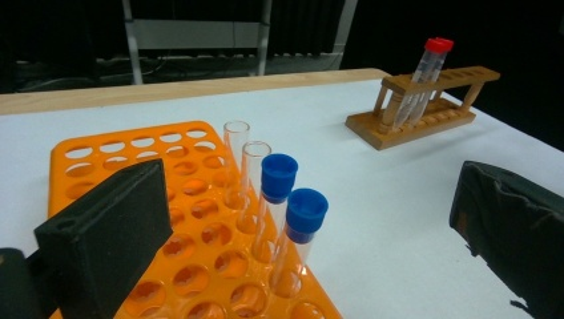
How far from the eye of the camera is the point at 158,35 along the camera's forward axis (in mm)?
1531

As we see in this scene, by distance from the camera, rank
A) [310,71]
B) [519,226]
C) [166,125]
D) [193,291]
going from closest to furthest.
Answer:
[519,226], [193,291], [166,125], [310,71]

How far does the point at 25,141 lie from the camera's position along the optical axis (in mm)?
283

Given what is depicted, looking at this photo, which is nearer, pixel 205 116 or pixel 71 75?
pixel 205 116

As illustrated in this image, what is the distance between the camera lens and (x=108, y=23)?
170.1cm

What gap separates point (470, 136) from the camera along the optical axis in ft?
1.47

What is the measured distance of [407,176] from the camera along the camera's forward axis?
0.34m

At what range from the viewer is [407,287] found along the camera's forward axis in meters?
0.22

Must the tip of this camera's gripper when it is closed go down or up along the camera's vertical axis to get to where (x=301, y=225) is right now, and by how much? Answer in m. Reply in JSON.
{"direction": "down", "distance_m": 0.019}

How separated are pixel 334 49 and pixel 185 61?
4.789 ft

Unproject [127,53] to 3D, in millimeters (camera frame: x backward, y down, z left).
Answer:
(-1894, -701, 1019)

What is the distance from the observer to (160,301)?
5.58 inches

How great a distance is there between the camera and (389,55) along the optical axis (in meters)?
1.32

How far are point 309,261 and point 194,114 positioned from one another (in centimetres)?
24.2

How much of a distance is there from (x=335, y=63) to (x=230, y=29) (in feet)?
4.05

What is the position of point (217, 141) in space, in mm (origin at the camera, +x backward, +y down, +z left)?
(-252, -16, 56)

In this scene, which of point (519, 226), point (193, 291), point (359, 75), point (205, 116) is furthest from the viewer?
point (359, 75)

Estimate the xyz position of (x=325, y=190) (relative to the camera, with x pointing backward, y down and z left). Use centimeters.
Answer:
(-29.5, 3.2, -4.5)

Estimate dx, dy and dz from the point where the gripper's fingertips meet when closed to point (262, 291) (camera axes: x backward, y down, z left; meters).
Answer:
(-0.040, 0.063, 0.020)

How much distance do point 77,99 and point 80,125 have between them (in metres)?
0.11

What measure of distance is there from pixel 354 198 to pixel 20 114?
1.227 ft

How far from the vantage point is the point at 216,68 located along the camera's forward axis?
80.19 inches

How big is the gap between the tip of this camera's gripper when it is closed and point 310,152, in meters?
0.23

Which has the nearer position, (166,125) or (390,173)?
(166,125)

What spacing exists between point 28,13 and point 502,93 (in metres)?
2.05

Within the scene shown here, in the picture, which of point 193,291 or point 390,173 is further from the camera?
point 390,173

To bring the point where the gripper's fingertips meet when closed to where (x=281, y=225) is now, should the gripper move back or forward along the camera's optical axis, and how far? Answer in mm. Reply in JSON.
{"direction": "forward", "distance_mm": 38}
